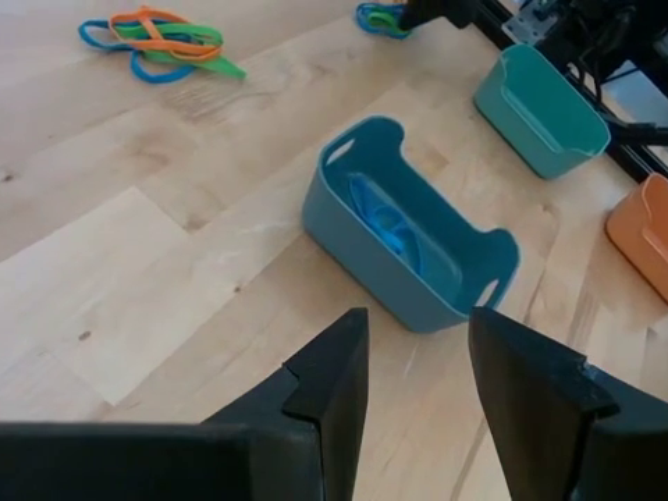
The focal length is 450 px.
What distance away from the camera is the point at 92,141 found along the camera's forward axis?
0.975ft

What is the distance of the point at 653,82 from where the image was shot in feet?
2.692

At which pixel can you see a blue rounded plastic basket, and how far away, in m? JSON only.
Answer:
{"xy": [405, 221], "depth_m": 0.371}

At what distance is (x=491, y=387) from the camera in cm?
8.7

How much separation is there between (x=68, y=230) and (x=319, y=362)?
0.792 feet

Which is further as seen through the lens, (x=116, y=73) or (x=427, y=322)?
(x=116, y=73)

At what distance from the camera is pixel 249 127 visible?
0.357m

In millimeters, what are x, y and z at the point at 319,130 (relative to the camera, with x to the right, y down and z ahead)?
(-12, -102, 388)

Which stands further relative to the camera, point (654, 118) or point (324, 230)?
point (654, 118)

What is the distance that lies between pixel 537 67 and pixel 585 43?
0.340ft

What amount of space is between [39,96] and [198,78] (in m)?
0.106

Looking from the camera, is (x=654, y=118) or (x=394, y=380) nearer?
(x=394, y=380)

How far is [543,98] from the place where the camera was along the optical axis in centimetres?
53.9

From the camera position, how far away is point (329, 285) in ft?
1.041

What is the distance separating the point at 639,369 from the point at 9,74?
56.3cm

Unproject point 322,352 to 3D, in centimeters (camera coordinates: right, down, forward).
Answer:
(-0.2, 1.8, 7.9)

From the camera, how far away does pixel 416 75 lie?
491 millimetres

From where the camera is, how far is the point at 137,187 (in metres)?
0.295

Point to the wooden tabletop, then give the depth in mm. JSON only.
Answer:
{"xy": [95, 238], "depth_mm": 269}
